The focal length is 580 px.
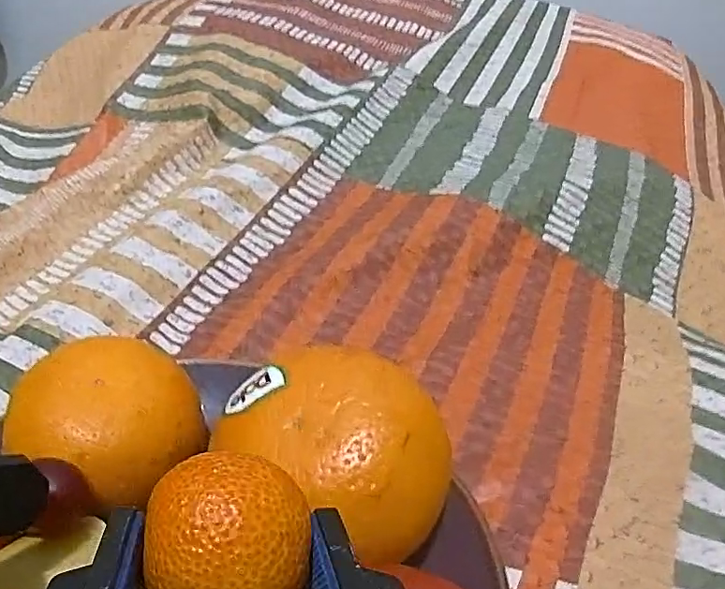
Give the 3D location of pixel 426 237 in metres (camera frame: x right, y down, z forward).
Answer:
(0.031, -0.028, 0.278)

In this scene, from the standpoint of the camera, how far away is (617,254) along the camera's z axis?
0.993 feet

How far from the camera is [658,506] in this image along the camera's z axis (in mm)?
175

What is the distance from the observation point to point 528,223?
0.975ft

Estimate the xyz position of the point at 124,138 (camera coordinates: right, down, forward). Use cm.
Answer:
(-15.5, -11.1, 35.9)

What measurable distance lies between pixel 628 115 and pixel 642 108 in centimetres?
3.0

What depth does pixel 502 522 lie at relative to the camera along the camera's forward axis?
170 mm

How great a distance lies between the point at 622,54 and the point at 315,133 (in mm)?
338

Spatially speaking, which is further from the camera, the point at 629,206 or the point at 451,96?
the point at 451,96

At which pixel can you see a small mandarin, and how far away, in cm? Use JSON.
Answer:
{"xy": [229, 544], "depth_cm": 9.1}

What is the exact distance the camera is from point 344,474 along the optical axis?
0.430ft

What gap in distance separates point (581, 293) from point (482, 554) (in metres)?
0.16

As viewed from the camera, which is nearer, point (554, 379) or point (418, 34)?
point (554, 379)

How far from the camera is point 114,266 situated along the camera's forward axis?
9.59 inches

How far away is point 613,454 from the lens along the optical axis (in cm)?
19.2

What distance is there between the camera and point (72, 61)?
1.424ft

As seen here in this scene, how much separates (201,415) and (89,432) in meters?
0.04

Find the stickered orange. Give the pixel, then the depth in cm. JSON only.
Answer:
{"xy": [346, 450], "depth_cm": 13.4}

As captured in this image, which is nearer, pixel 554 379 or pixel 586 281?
pixel 554 379
